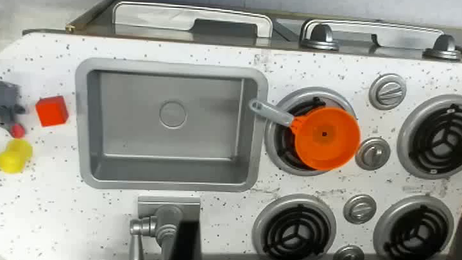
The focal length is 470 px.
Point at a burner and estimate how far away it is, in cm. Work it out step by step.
Position in the image: (294, 225)
Endpoints: (254, 244), (333, 218)
Apparent size = sqrt((333 - 254)^2 + (244 - 218)^2) = 83 px
Actual size ≈ 13.0 cm
Depth = focal length * actual size / apparent size = 470 * 13.0 / 83 = 73.6 cm
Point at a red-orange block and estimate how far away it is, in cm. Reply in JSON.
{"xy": [52, 112], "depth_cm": 58.3}
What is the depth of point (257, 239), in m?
0.737
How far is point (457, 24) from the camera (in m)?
1.183
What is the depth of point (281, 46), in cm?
64.3
